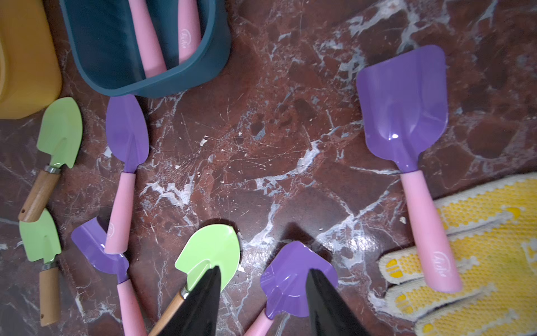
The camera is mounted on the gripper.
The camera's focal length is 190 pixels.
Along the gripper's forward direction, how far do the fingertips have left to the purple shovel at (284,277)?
84 mm
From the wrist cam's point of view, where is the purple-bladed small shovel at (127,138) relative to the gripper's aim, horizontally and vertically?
192 mm to the left, 5 mm up
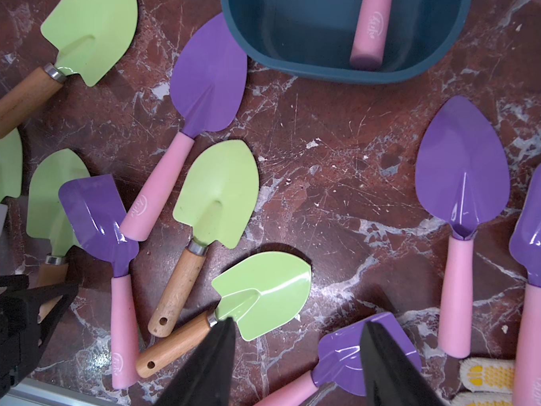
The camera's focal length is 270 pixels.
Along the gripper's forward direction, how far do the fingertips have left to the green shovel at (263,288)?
134 mm
